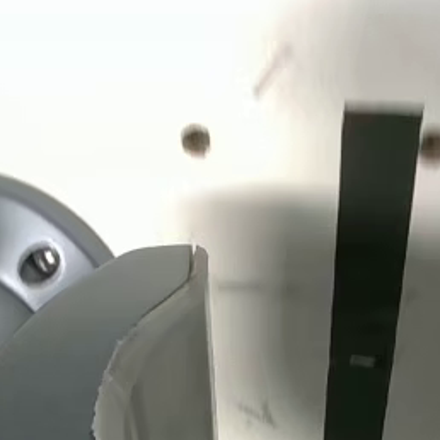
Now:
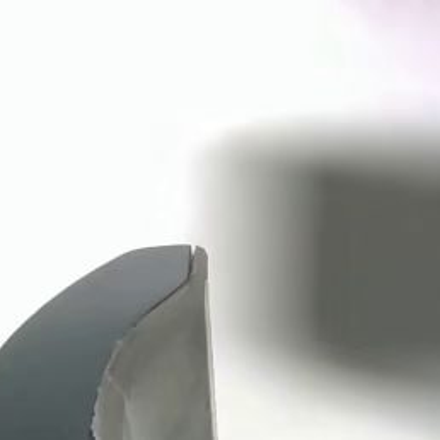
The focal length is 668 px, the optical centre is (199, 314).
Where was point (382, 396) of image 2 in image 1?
out of view
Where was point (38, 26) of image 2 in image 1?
out of view
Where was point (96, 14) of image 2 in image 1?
out of view
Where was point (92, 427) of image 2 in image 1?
on the gripper
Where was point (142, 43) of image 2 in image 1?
out of view
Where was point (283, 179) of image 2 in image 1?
out of view
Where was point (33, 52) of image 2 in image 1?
out of view
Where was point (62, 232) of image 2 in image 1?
out of view
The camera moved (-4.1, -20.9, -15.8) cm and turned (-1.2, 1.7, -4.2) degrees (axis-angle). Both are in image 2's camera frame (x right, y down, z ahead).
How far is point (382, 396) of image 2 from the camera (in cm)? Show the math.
In image 1: out of view, so can't triangulate
Depth by eye ~ 25.4 cm
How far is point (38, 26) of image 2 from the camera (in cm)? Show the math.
In image 1: out of view, so can't triangulate
Depth by eye ~ 21.0 cm
